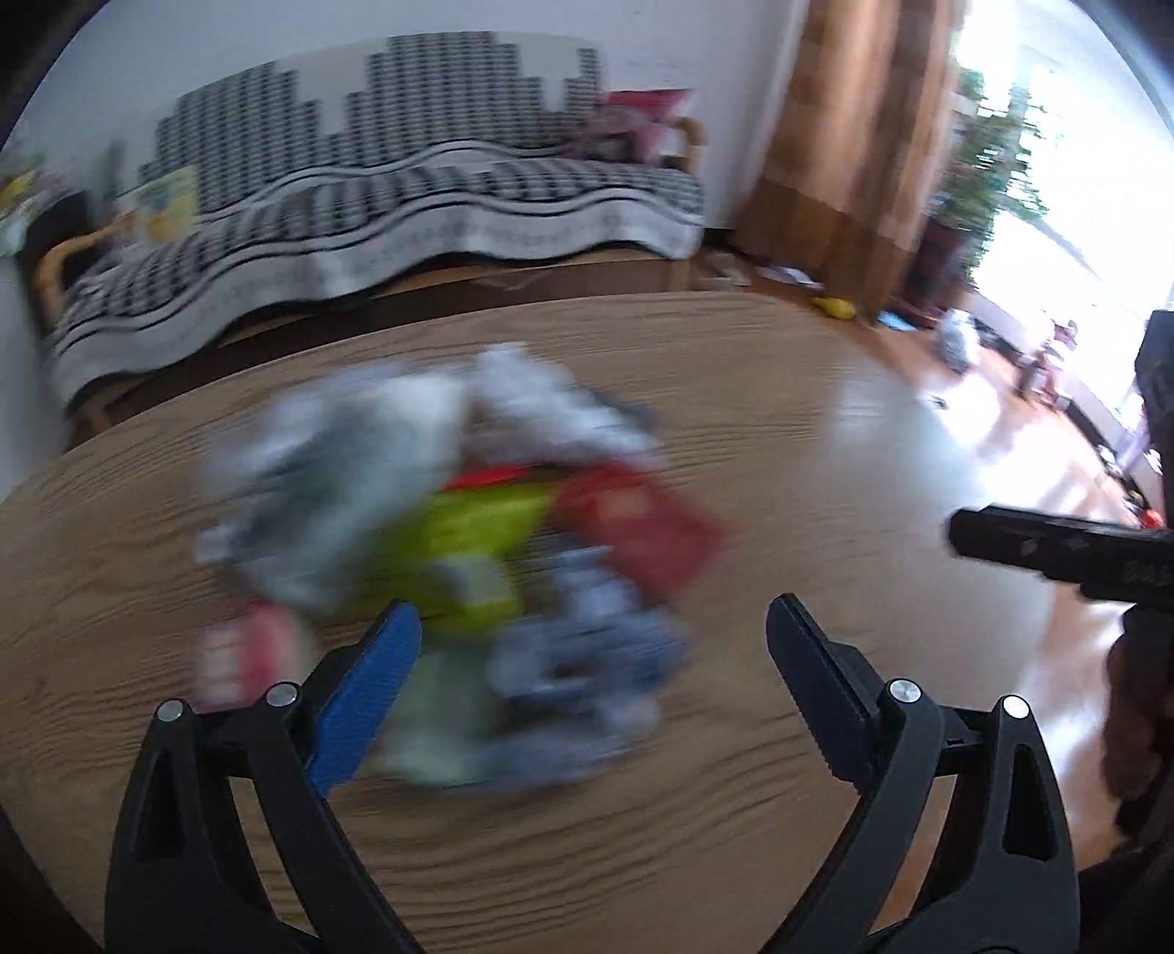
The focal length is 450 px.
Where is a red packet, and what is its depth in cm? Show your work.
Pixel: (658, 538)
Edges: (580, 473), (698, 573)
Apparent span = √((698 - 580)² + (573 - 473)²) = 155 px
Real span ≈ 8.4 cm
Depth = focal length × real span / apparent span = 450 × 8.4 / 155 = 24.4 cm
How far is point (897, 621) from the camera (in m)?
0.224
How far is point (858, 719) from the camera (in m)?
0.061
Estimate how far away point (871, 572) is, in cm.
24.9
